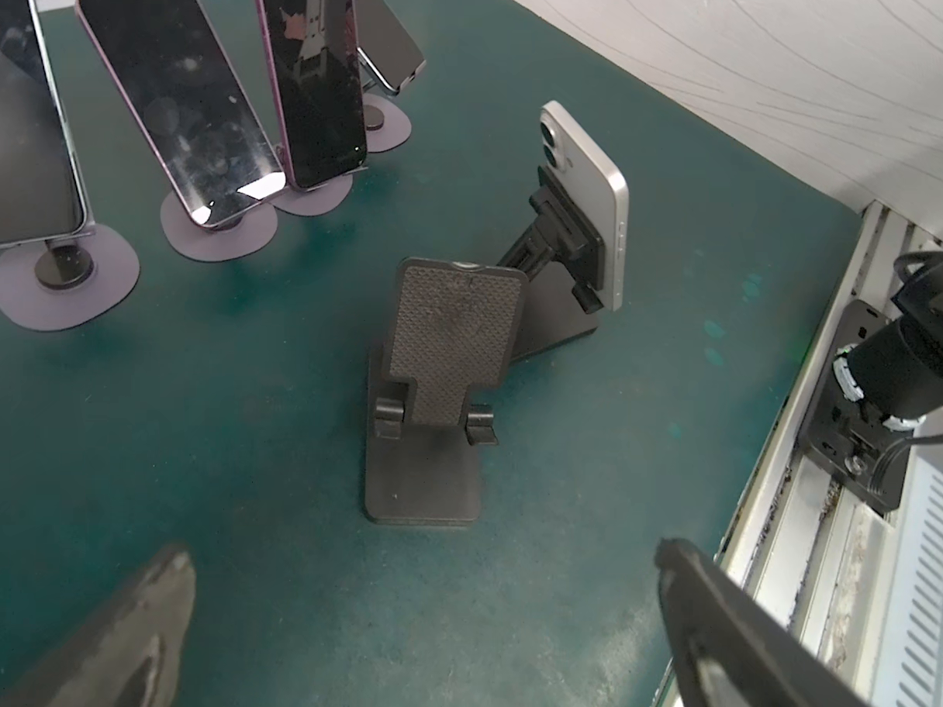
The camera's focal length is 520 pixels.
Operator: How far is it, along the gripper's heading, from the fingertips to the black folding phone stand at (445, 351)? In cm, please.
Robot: 17.0cm
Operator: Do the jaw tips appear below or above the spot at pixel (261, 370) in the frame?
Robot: Below
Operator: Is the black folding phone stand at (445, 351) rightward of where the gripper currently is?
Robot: Yes
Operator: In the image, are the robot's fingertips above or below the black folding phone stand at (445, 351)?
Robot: Below
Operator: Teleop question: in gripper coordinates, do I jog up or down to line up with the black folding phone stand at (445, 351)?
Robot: Down
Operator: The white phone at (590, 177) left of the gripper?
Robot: No
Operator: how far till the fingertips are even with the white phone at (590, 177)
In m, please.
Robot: 0.201m
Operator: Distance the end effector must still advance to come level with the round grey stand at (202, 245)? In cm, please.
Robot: 29.6cm
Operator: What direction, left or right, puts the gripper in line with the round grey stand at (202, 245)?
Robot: Left
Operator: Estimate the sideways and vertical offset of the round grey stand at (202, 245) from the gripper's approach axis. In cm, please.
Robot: Left 15.8cm; down 6.6cm
